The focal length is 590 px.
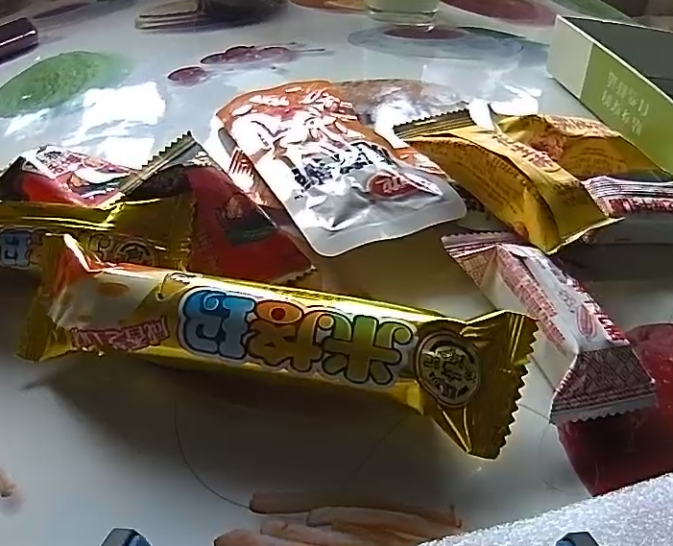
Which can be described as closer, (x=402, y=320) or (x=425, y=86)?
(x=402, y=320)

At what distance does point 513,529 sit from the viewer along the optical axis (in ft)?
0.38

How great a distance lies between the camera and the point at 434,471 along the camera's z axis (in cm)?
13.2

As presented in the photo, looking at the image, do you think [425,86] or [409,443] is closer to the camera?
[409,443]

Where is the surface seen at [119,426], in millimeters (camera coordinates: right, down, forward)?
(-56, 37, 140)

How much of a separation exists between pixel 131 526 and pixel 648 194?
7.73 inches

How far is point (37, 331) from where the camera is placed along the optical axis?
0.15 meters

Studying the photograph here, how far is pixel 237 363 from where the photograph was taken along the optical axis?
5.34 inches

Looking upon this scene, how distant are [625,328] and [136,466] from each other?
14.7cm

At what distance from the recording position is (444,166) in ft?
0.67

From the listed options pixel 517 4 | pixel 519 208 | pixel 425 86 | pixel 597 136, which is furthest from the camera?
pixel 517 4

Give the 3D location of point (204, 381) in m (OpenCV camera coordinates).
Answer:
(-0.035, 0.028, 0.151)

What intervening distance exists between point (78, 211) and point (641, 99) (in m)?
0.23

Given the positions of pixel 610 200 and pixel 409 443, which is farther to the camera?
pixel 610 200

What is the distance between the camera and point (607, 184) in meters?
0.19

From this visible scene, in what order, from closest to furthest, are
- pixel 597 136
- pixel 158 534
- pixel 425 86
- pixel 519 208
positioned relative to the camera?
pixel 158 534 < pixel 519 208 < pixel 597 136 < pixel 425 86

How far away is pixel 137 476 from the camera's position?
0.425 ft

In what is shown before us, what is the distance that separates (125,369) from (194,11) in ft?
1.08

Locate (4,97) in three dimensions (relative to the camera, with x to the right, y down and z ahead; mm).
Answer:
(-192, -112, 299)

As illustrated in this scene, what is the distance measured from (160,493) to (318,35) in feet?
0.98

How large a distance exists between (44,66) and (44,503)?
11.93 inches

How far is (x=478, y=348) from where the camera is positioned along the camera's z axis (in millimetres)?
135

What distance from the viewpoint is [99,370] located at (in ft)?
0.50
